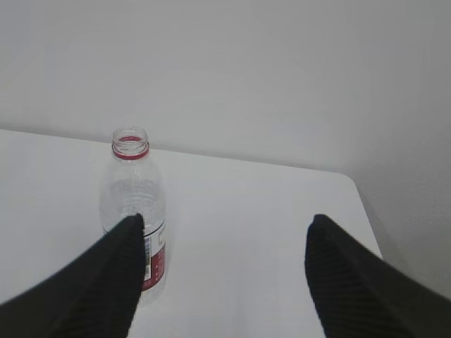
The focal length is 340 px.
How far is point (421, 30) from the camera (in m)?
0.494
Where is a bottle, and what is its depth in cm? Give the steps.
Location: (134, 191)
Endpoints: (99, 213), (165, 211)
Size in pixels = sqrt((165 - 99)^2 + (213 - 211)^2) = 66 px
Physical size ≈ 6.1 cm
Distance from the camera = focal length * physical size / size in pixels = 340 * 6.1 / 66 = 31.4 cm
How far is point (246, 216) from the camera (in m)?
0.536
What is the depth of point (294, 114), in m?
0.598
